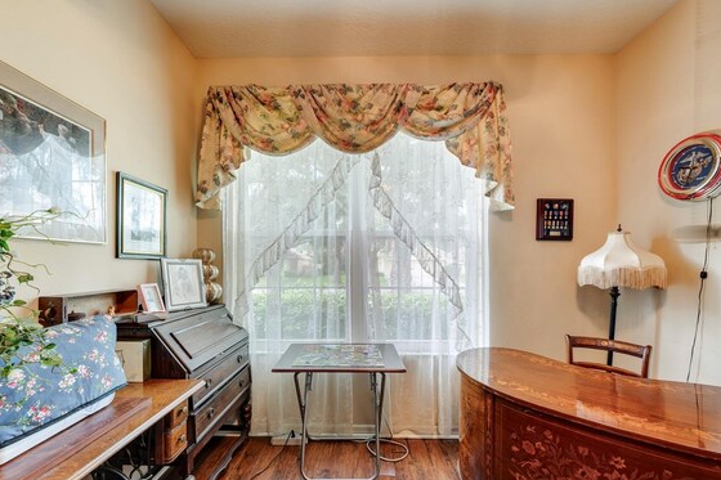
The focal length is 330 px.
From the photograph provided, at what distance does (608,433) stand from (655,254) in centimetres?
161

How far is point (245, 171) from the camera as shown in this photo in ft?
8.09

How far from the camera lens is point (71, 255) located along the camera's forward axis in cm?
140

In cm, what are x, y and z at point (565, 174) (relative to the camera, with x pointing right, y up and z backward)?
(158, 50, -254)

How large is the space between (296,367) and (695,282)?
7.84 ft

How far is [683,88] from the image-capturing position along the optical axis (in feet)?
6.77

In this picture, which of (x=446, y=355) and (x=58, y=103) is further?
(x=446, y=355)

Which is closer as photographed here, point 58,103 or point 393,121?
point 58,103

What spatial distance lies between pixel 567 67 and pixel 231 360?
3.22 m

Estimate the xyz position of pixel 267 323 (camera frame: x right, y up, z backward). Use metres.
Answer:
(-0.71, -0.64, -2.43)

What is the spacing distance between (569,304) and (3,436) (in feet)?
10.1

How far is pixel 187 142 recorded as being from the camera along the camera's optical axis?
7.98 feet

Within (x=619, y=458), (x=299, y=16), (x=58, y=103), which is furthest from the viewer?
(x=299, y=16)

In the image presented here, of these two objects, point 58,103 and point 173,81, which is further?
point 173,81

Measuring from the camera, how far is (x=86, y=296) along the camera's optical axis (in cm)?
147

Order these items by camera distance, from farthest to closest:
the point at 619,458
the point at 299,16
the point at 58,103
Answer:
the point at 299,16, the point at 58,103, the point at 619,458

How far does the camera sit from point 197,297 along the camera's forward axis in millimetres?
2069

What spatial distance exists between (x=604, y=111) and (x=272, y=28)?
2.53 meters

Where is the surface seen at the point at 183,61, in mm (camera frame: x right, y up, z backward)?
(-1286, 1295, -2375)

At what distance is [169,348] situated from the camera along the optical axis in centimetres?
155

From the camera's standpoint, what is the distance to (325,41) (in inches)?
93.0

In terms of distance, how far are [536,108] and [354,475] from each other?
9.51 ft

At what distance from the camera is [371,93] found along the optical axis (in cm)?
241
